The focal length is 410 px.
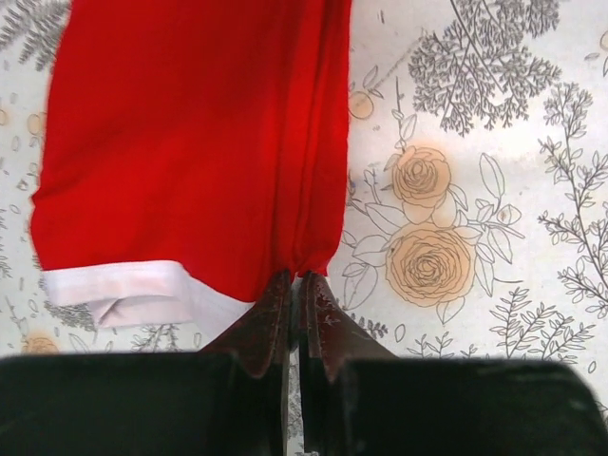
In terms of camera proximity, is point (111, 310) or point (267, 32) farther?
point (111, 310)

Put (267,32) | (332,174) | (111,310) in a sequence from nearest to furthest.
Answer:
(332,174) < (267,32) < (111,310)

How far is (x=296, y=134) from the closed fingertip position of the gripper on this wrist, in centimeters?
5.8

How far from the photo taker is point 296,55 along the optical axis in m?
0.166

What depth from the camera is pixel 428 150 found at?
0.183 metres

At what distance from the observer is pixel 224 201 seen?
190mm

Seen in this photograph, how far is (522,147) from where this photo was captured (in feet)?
0.571

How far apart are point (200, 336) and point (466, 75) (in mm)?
184

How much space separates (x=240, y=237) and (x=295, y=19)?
0.097 meters

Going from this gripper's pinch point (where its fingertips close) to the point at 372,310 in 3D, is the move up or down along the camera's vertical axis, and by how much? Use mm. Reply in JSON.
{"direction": "down", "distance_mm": 20}

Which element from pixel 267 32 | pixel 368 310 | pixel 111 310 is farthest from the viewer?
pixel 111 310

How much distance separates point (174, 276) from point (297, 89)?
0.108m

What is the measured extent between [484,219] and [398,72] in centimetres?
7.6

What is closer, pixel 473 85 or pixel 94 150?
pixel 473 85

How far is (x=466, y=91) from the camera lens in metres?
0.177

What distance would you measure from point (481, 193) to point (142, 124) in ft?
0.535

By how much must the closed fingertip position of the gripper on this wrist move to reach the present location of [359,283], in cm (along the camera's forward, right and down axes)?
(5.0, 2.8, 0.7)

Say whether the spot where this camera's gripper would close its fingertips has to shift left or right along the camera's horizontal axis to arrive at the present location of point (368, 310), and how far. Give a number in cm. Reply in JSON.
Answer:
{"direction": "right", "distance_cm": 3.2}

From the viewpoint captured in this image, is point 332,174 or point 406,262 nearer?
point 332,174

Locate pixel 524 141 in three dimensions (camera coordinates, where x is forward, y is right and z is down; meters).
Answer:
(0.174, 0.095, -0.037)

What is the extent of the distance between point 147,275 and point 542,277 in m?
0.185

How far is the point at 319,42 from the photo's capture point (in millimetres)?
167

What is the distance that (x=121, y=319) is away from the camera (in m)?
0.228

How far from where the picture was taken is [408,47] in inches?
7.10

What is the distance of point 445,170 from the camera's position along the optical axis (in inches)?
7.20

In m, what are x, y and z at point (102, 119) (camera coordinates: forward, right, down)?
(0.204, -0.101, -0.054)

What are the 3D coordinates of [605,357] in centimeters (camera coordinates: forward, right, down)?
(17.6, 13.3, 5.7)
